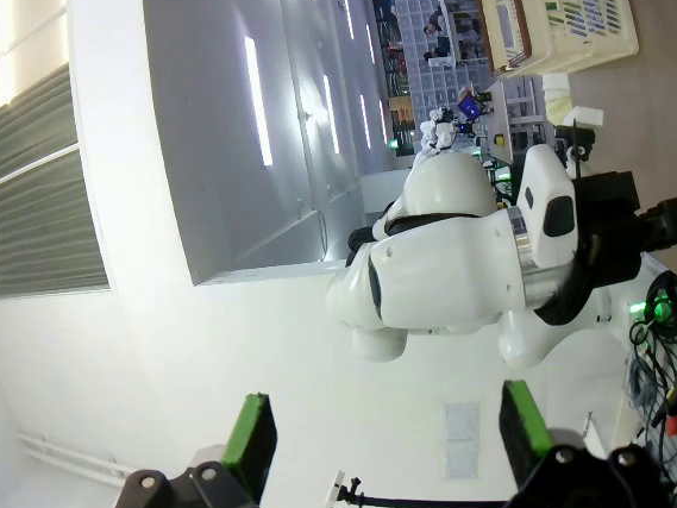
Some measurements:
Going by depth from the camera, is point [33, 154] the nearer one relative to point [626, 102]? Answer: No.
Distance of point [43, 95] from the lens? Answer: Approx. 7.8 feet.
Point [5, 395] and point [319, 359]: which one is nearer to the camera? Answer: Point [319, 359].
Point [56, 114] is how far from the camera? Answer: Approx. 7.8 feet.
depth of point [131, 328] Answer: Approx. 8.0 feet.
